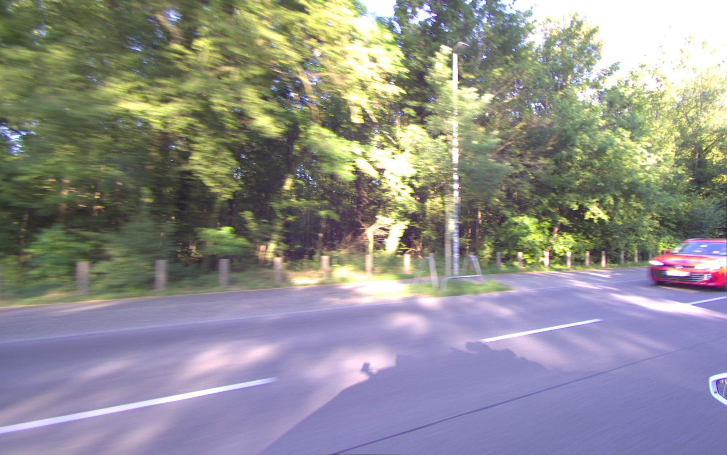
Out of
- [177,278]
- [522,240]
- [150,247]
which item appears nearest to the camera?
[150,247]

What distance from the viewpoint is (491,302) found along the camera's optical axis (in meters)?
8.07

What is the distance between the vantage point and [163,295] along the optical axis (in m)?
9.17

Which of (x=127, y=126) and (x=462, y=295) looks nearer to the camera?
(x=462, y=295)

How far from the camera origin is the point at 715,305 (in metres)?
8.10

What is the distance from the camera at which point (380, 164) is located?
13590 millimetres

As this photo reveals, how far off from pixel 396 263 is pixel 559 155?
34.7ft

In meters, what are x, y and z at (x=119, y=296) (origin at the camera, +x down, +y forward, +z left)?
(1.56, 9.10, 6.01)

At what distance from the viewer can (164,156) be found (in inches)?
431

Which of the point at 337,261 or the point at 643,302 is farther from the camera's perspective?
the point at 337,261

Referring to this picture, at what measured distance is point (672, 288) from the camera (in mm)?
10433

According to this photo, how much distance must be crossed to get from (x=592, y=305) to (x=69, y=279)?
12.9 m

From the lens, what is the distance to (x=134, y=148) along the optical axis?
1210cm

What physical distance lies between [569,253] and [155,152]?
65.2 ft

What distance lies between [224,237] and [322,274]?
337 cm

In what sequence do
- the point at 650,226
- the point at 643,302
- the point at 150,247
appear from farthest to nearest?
the point at 650,226 → the point at 150,247 → the point at 643,302

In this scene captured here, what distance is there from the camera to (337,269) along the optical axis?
13.8 m

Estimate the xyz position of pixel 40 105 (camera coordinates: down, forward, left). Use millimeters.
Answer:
(-2275, 7072, 6174)

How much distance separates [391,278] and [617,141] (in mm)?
12386

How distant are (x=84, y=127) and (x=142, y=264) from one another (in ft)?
12.6

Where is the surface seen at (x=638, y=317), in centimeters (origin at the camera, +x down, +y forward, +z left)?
(151, 671, -490)

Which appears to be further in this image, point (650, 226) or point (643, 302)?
point (650, 226)

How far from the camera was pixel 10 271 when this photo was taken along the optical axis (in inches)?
387
